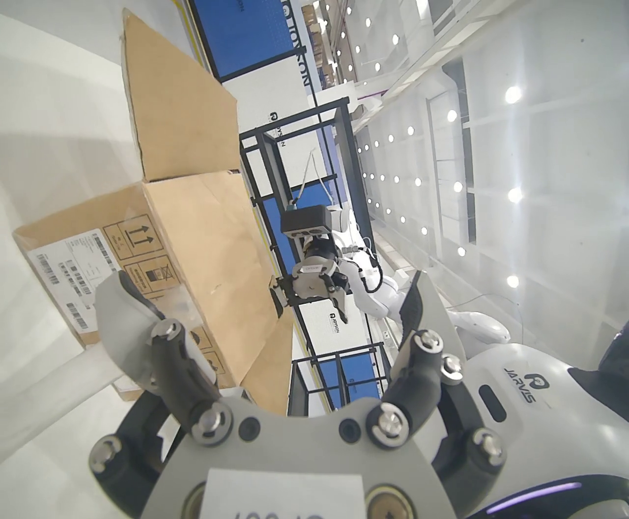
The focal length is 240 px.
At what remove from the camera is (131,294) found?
82 millimetres

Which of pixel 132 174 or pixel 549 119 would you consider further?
pixel 549 119

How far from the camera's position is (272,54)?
251.6 centimetres

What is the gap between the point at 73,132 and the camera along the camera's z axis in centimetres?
29.7

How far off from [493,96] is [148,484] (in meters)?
5.512

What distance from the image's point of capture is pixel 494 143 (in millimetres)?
3844

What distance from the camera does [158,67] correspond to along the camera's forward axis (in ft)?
0.648

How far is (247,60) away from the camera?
8.343 feet

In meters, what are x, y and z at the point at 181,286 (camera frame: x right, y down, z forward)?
(-0.111, 0.021, 0.217)

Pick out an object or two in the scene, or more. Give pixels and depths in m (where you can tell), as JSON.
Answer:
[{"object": "printed label", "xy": [64, 279], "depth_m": 0.220}, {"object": "white bench", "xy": [44, 122]}, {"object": "opened cardboard box", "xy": [207, 236], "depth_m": 0.256}]

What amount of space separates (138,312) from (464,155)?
5.758 metres

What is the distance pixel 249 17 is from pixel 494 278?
19.103 feet

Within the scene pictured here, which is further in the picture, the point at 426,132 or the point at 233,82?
the point at 426,132

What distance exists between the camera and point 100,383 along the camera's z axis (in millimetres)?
165

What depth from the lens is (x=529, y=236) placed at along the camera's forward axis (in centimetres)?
381.3

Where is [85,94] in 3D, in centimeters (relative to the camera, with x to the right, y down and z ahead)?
(-32.3, -25.4, 32.1)

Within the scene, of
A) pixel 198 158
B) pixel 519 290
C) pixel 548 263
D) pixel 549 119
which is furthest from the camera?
pixel 519 290

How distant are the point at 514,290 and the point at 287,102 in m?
5.097
